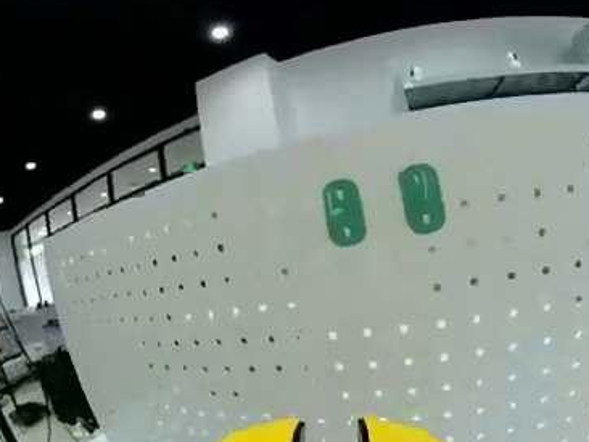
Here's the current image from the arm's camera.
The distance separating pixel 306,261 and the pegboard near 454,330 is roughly 113 millimeters.
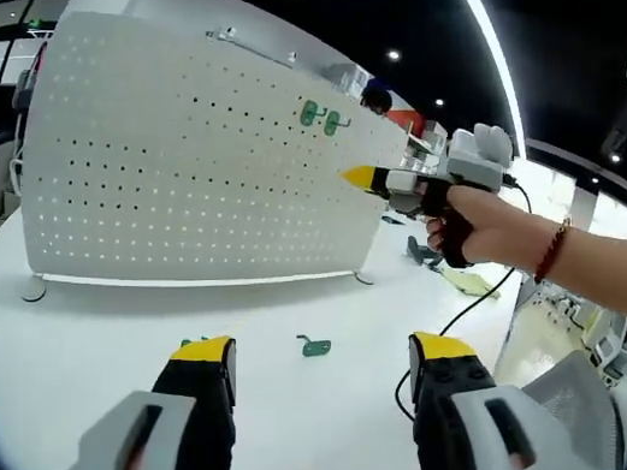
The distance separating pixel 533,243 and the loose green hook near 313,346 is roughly 288 millimeters.
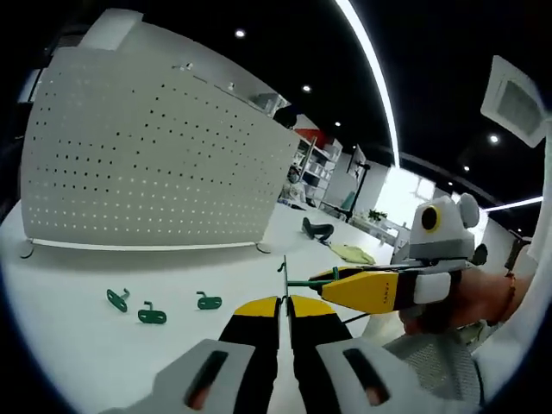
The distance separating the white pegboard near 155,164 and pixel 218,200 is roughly 180 millimeters.
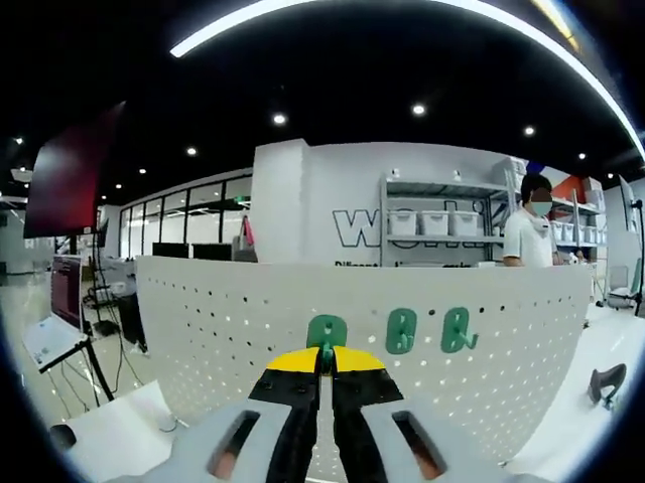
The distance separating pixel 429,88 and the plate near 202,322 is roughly 2783 millimeters.
